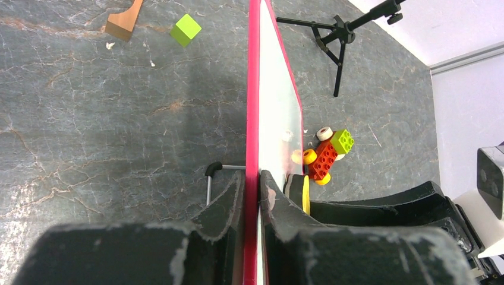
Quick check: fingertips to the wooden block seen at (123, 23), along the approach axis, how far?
Approximately 19.5 cm
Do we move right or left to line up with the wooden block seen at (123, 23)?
Left
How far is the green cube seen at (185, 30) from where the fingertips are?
Approximately 24.5 cm
